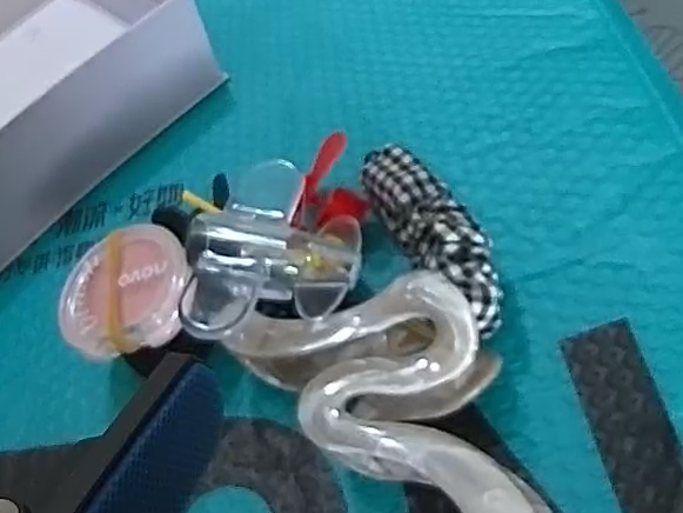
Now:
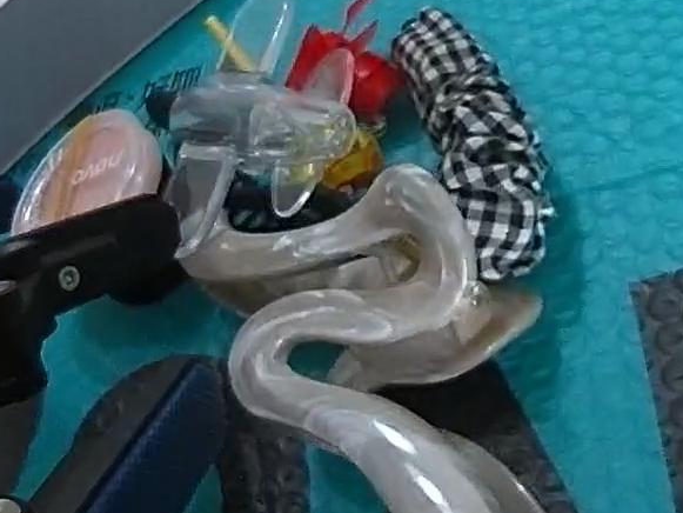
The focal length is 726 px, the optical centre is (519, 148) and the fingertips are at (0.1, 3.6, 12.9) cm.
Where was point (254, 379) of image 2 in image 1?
[326, 424]
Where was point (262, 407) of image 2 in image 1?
[337, 444]
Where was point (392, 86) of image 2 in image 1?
[363, 206]
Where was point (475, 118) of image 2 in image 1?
[449, 231]
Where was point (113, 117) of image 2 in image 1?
[142, 232]
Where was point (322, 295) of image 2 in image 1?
[365, 363]
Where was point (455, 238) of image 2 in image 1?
[466, 319]
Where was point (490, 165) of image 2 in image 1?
[464, 263]
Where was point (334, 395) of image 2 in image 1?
[390, 429]
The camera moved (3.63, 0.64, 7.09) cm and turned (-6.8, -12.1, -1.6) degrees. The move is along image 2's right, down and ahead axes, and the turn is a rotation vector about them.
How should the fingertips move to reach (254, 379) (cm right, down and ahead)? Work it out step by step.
Same point in image 1: (326, 424)
Lens distortion: large, but it mostly cancels out here
Corrected for the turn = (326, 424) rotated by (6.8, 12.1, 1.6) degrees = (482, 319)
Shift in x = 482 - 254 = 228 px
Pixels from centre = 482 - 519 = -37 px
Depth = (focal length * move right - pixels from centre * move ahead) / shift = (726 * 3.63 - (-37) * 7.09) / 228 = (2635.38 - (-262.33)) / 228 = 2897.71 / 228 = 12.7 cm
Right of the camera: about -5.1 cm
Down from the camera: about 4.4 cm
From the fingertips = (right, down, depth) - fingertips = (-5.1, 4.4, 12.7) - (0.1, 3.6, 12.9) = (-5.2, 0.8, -0.2) cm
Would the fingertips close on that exact spot? no
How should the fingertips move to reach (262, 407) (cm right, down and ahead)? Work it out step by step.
Same point in image 1: (337, 444)
Lens distortion: large, but it mostly cancels out here
Corrected for the turn = (337, 444) rotated by (6.8, 12.1, 1.6) degrees = (492, 338)
Shift in x = 492 - 262 = 230 px
Pixels from centre = 492 - 519 = -27 px
Depth = (focal length * move right - pixels from centre * move ahead) / shift = (726 * 3.63 - (-27) * 7.09) / 230 = (2635.38 - (-191.43)) / 230 = 2826.81 / 230 = 12.3 cm
Right of the camera: about -4.8 cm
Down from the camera: about 4.8 cm
From the fingertips = (right, down, depth) - fingertips = (-4.8, 4.8, 12.3) - (0.1, 3.6, 12.9) = (-4.9, 1.2, -0.6) cm
Would the fingertips close on that exact spot? maybe
